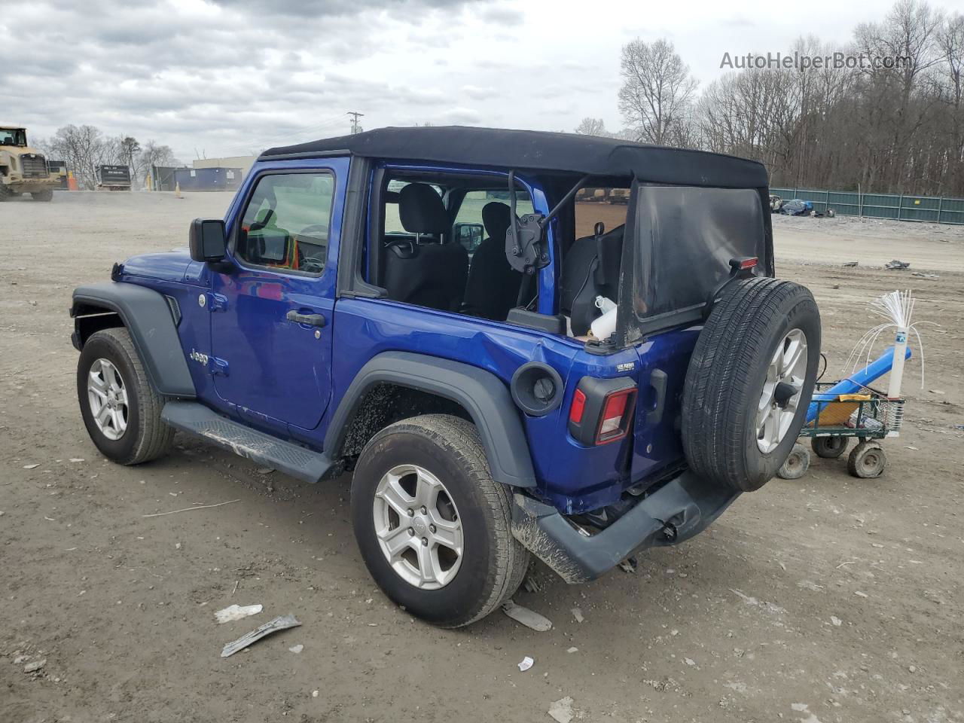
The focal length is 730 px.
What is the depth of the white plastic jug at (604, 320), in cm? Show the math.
Edges: (608, 297), (599, 341)
Real size: about 17.2 cm
Apparent size = sqrt((608 - 599)^2 + (341 - 297)^2) = 45 px
Depth = focal length * real size / apparent size = 730 * 17.2 / 45 = 279.0 cm
